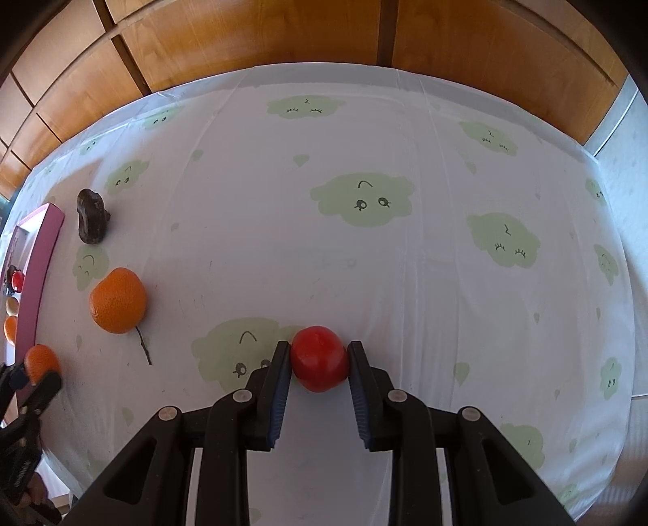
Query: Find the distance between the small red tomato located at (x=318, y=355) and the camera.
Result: Approx. 10.6 centimetres.
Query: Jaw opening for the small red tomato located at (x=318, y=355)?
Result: Approx. 2.6 centimetres.
